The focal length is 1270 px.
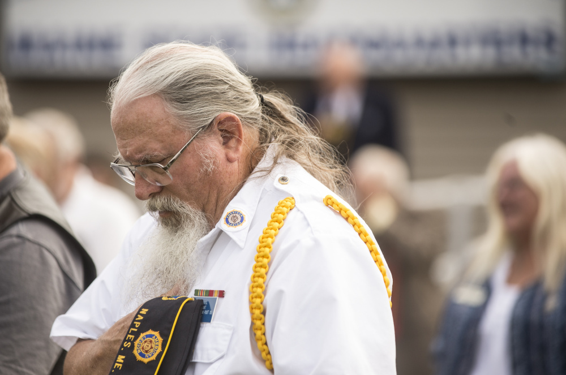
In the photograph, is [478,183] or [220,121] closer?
[220,121]

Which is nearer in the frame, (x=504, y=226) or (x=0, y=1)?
(x=504, y=226)

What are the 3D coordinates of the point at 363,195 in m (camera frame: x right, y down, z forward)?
(0.71, 0.07, 11.33)

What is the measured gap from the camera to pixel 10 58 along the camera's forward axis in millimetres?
20062

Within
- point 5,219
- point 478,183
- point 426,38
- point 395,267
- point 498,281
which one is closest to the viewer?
point 5,219

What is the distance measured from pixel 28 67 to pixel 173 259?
55.0 ft

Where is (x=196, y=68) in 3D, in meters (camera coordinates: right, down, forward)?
(-0.28, -0.39, 4.14)

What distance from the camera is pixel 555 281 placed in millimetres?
7559

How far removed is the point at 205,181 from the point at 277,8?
593 inches

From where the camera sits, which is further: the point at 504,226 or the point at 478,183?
the point at 478,183

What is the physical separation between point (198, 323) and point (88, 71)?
16952 millimetres

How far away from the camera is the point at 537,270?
7953mm

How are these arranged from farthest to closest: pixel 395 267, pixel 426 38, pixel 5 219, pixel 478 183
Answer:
pixel 426 38 > pixel 478 183 > pixel 395 267 > pixel 5 219

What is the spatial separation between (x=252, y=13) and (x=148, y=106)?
1527cm

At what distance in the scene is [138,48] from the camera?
19.6 m

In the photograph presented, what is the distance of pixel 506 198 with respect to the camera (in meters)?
8.46

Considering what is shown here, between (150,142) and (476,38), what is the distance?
1513 centimetres

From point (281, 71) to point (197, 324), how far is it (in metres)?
15.8

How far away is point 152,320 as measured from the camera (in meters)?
3.84

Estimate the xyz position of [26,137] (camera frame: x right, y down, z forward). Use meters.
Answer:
(-1.69, -0.33, 8.42)

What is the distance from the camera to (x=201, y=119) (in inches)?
162

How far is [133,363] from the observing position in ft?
12.5

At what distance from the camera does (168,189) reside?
4.24 m
